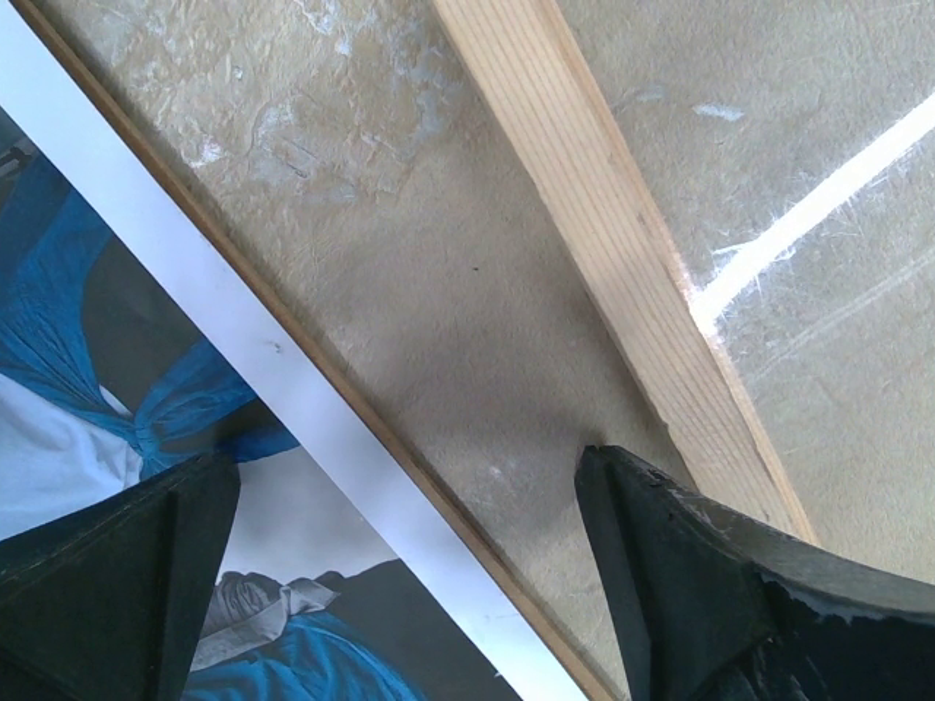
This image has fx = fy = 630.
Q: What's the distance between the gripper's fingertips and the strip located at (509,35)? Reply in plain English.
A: Distance is 9.2 centimetres.
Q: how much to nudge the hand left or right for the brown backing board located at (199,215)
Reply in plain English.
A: It's 4.4 centimetres to the left.
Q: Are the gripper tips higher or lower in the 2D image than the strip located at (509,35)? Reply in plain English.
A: The gripper tips are lower in the 2D image.
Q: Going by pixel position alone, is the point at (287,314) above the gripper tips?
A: Yes.
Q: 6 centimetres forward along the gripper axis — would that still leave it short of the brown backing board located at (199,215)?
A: no
